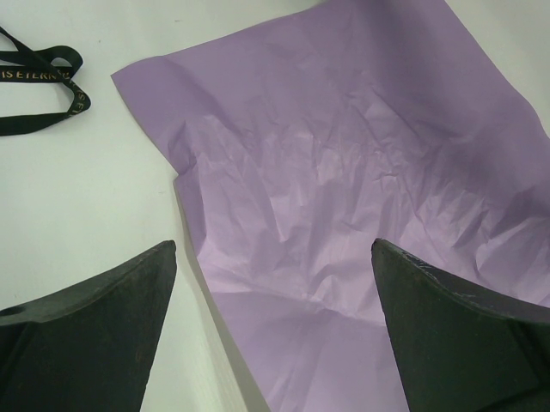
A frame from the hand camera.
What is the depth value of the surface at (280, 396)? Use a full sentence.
The image puts the surface at (280, 396) at a depth of 0.331 m.
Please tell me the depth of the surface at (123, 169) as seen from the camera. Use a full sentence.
The z-distance from the camera to the surface at (123, 169) is 0.377 m.
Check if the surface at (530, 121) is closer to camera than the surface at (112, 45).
no
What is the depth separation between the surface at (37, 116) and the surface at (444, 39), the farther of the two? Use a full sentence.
The offset in depth of the surface at (444, 39) relative to the surface at (37, 116) is 0.137 m.
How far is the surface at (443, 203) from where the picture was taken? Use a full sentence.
The z-distance from the camera to the surface at (443, 203) is 0.422 m.
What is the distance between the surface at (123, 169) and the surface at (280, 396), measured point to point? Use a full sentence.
From the surface at (123, 169) to the surface at (280, 396) it is 0.295 m.
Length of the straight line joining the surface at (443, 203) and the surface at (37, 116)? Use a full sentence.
The actual distance between the surface at (443, 203) and the surface at (37, 116) is close to 0.491 m.
